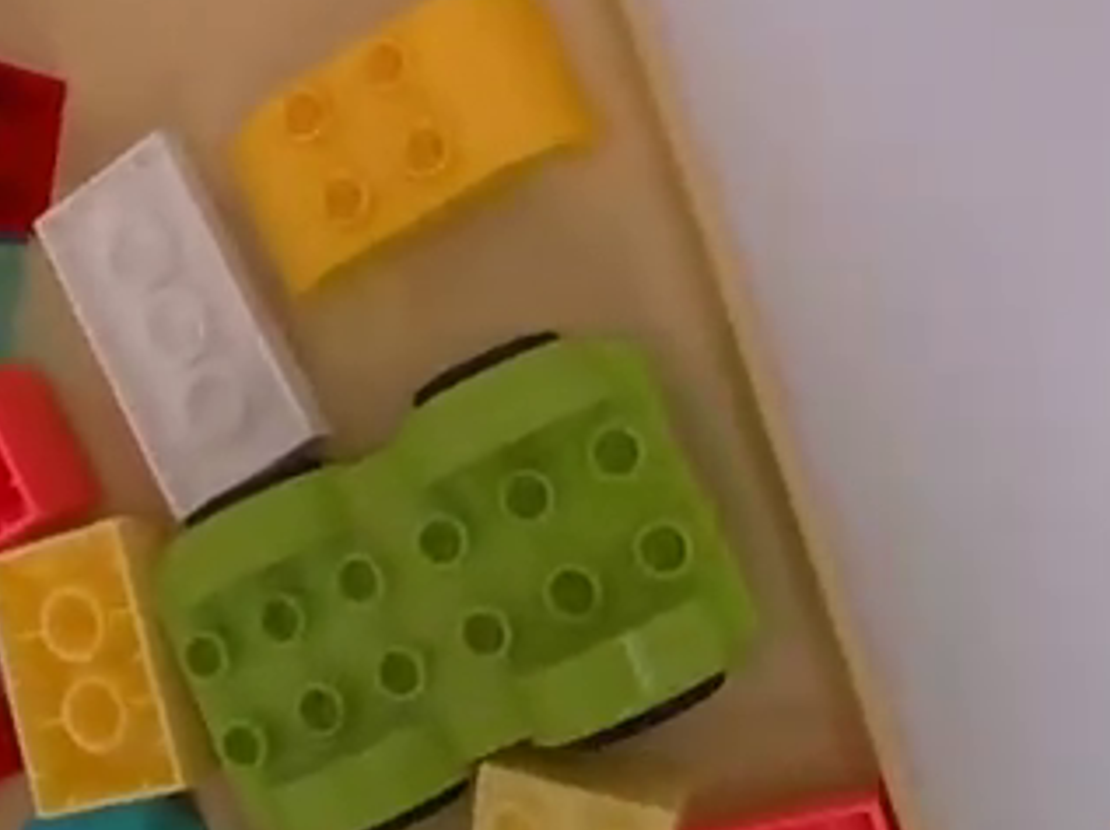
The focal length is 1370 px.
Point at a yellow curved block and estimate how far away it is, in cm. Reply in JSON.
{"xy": [404, 131], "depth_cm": 22.4}
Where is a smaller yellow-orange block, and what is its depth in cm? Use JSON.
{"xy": [89, 670], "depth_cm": 24.2}
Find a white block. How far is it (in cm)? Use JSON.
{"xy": [180, 320], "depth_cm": 24.7}
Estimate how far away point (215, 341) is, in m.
0.244
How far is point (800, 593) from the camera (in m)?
0.218
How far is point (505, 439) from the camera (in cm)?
20.5
